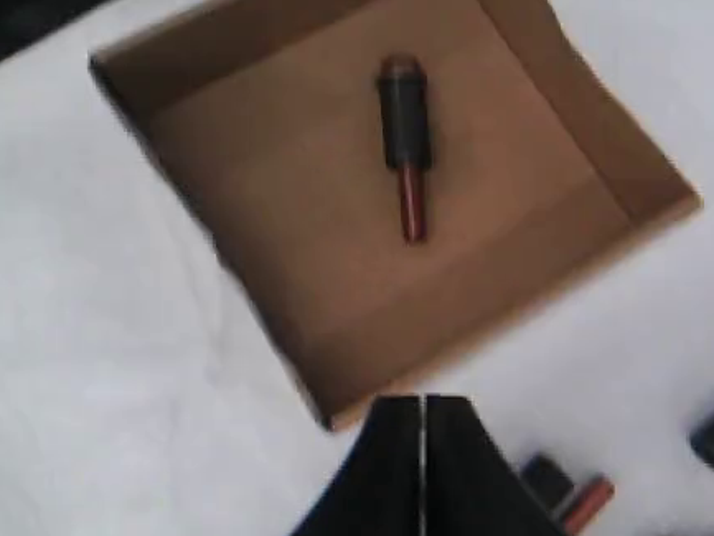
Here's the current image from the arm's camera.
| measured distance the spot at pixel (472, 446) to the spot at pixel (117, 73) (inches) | 8.6 |
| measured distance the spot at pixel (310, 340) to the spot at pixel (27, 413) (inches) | 4.0 |
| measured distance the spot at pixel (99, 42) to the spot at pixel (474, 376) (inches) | 7.5 |
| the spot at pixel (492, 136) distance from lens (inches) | 12.4 |
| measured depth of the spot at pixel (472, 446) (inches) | 3.8 |
